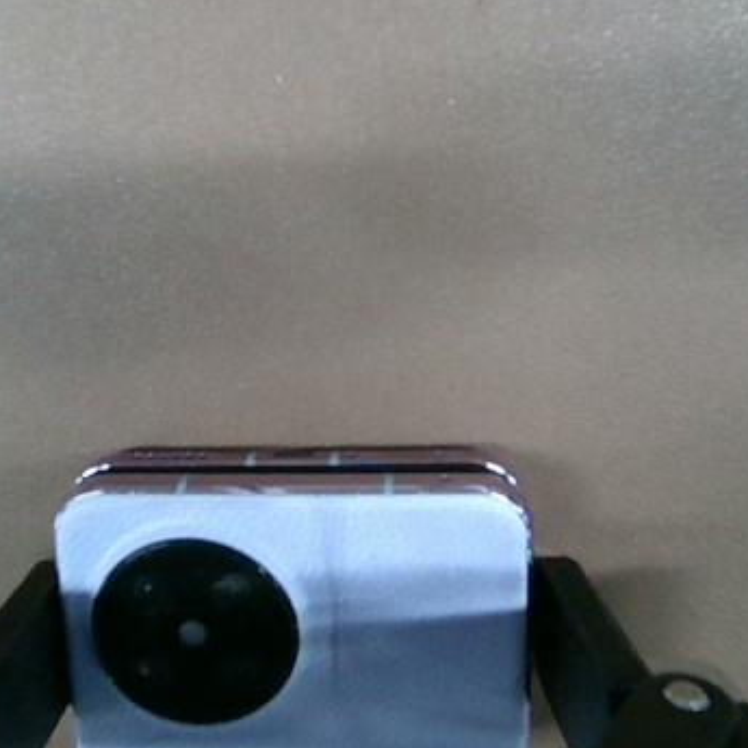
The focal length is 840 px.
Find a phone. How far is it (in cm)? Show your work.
Position in the image: (295, 616)
Edges: (66, 617), (525, 617)
Apparent size = 525 - 66 = 459 px
Actual size: about 7.1 cm
Distance from the camera = focal length * actual size / apparent size = 840 * 7.1 / 459 = 13.0 cm
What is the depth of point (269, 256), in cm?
13.2
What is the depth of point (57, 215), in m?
0.132
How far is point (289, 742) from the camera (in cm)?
13.0
